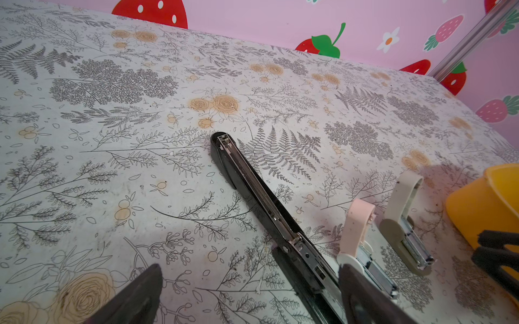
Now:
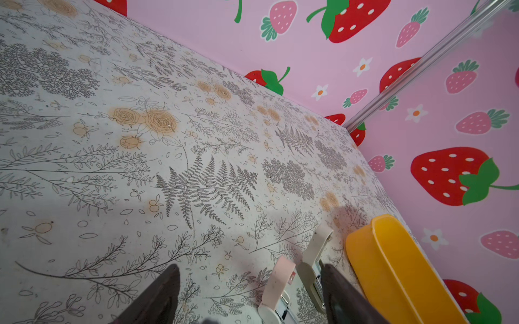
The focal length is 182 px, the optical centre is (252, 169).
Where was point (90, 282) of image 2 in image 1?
[194, 222]
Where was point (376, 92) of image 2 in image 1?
[479, 14]
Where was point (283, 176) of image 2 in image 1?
[350, 138]
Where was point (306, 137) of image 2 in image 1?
[375, 95]
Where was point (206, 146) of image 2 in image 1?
[266, 119]
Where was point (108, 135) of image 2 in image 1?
[189, 120]
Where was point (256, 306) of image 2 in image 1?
[334, 256]
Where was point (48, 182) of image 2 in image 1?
[159, 156]
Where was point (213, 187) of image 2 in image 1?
[277, 152]
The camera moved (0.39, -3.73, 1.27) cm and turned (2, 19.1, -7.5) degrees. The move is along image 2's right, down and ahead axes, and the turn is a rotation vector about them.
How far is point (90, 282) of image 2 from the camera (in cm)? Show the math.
Match in image 1: (194, 222)
Lens distortion: small, but non-square pixels can throw off triangulation
Estimated depth: about 14.1 cm
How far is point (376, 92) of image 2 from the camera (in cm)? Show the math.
Match in image 1: (479, 14)
Lens distortion: small, but non-square pixels can throw off triangulation
Estimated depth: about 72.6 cm
